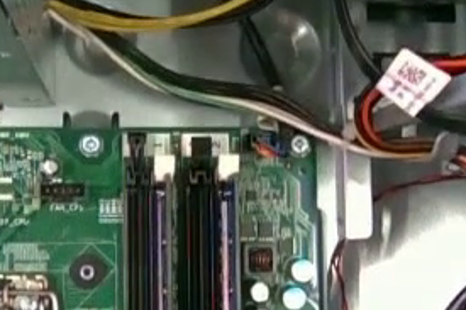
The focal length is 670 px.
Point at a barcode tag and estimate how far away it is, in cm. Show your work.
Pixel: (412, 83)
Opposite edges: (390, 67), (433, 97)
Size in the image = √((433 - 390)² + (97 - 67)²) = 52 px
Physical size ≈ 1.3 cm
Distance = focal length × physical size / size in the image = 670 × 1.3 / 52 = 16.8 cm
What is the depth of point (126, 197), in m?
0.229
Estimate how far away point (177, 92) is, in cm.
22.8
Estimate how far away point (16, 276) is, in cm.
22.4
